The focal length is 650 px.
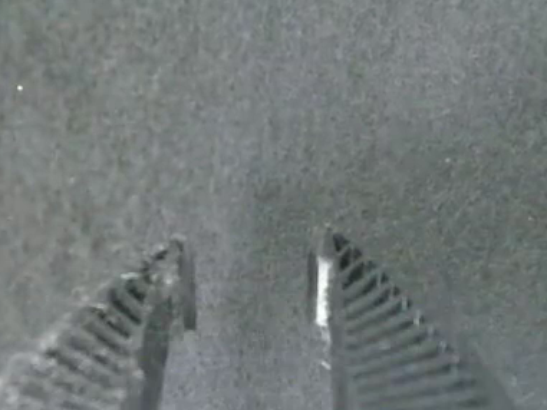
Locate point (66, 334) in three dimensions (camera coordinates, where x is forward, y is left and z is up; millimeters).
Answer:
(98, 31, -20)

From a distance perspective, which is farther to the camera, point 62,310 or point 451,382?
point 62,310

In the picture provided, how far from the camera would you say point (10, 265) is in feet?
0.467

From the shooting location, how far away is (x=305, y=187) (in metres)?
0.142

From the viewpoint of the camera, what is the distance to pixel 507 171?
0.474 ft

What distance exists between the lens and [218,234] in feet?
0.470

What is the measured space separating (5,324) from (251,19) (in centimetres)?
8.6

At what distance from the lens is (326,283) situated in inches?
4.53

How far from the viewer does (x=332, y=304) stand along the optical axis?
110 mm

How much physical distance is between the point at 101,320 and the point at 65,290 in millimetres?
46

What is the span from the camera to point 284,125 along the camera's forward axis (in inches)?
5.51

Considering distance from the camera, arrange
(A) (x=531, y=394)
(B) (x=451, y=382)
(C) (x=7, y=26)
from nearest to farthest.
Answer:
(B) (x=451, y=382), (C) (x=7, y=26), (A) (x=531, y=394)

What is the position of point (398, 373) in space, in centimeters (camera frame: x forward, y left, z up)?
(9.3, -1.7, -2.3)

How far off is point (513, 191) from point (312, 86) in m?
0.050

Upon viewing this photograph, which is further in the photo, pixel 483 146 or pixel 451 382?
pixel 483 146

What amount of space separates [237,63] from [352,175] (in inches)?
1.37

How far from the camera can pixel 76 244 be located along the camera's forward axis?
0.466 feet

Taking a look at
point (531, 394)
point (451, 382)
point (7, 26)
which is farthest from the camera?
point (531, 394)

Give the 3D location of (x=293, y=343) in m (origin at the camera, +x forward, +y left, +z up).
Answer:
(0.149, -0.004, -0.031)

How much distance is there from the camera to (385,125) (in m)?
0.141

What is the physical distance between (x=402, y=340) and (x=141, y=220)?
0.066 metres

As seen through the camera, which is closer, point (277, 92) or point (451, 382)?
point (451, 382)

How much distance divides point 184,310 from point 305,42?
0.061 meters
